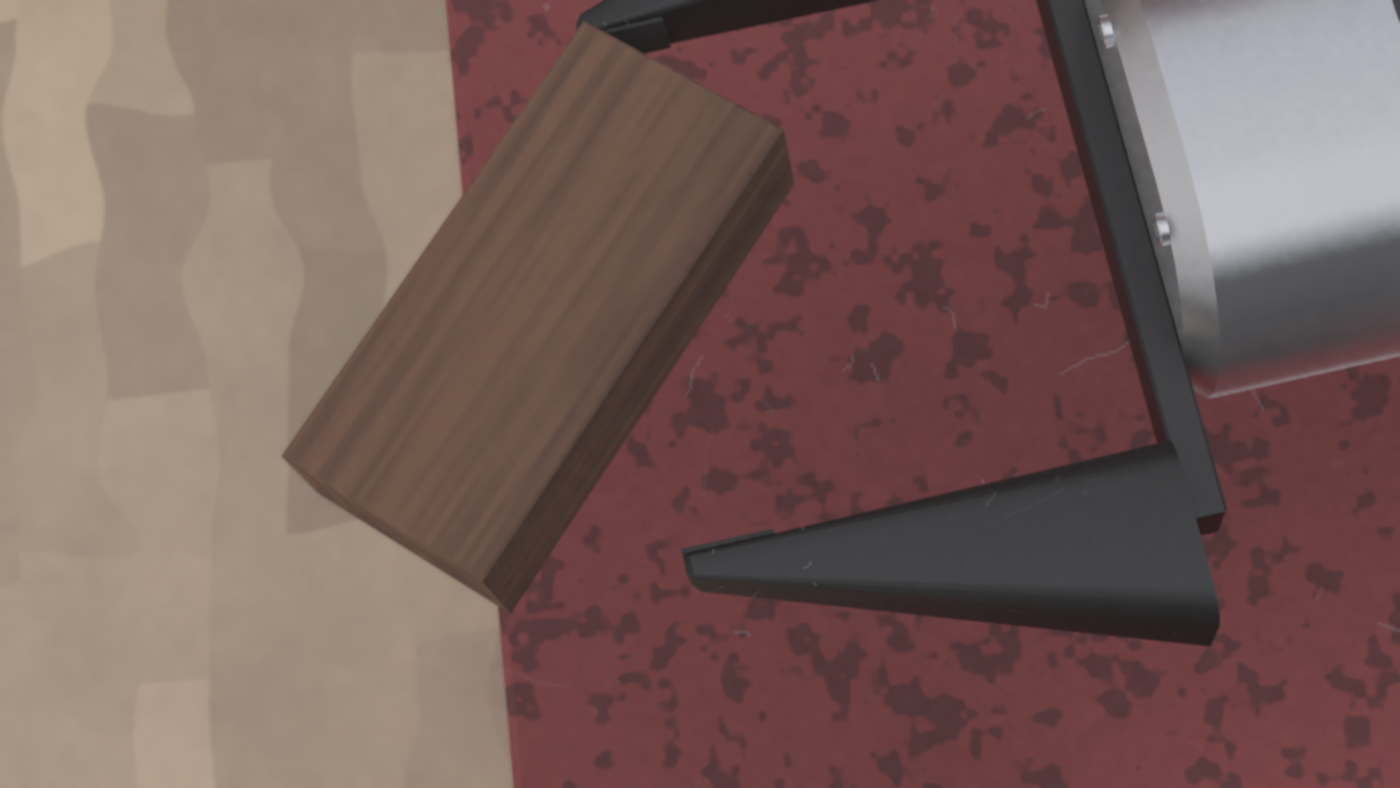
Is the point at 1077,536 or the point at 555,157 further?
the point at 555,157

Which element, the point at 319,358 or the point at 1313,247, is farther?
the point at 319,358

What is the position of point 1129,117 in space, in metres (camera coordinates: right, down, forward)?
(0.067, -0.043, 0.370)

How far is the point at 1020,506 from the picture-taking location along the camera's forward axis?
35.9 centimetres

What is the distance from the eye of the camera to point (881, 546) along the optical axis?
362 mm

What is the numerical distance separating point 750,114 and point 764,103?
0.13 metres

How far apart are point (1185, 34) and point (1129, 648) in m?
0.17

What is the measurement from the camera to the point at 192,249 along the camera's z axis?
1221mm

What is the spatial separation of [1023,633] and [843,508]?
4.5 cm

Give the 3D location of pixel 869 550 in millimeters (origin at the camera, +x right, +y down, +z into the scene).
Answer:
(26, 24, 362)

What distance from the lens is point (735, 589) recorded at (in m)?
0.37

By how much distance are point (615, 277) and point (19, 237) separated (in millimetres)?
912

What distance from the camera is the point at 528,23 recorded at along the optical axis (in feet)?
1.70

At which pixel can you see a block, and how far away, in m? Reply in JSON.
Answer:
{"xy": [545, 314], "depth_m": 0.376}

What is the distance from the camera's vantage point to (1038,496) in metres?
0.36

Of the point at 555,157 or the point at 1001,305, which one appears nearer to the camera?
the point at 555,157

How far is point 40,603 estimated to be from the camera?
46.63 inches

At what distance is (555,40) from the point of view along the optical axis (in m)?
0.52
